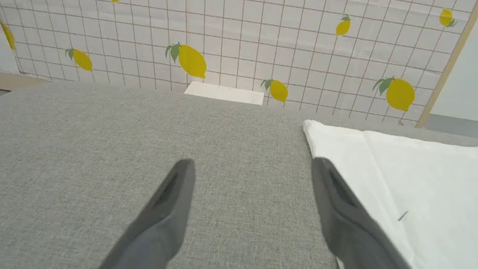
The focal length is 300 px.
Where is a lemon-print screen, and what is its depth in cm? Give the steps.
Position in the image: (218, 30)
Endpoints: (12, 33), (469, 33)
Apparent size = 469 - 12 = 457 px
Real size ≈ 119.2 cm
Distance = focal length · real size / apparent size = 300 · 119.2 / 457 = 78.2 cm
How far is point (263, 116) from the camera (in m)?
0.33
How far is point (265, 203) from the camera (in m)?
0.22
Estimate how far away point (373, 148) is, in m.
0.29
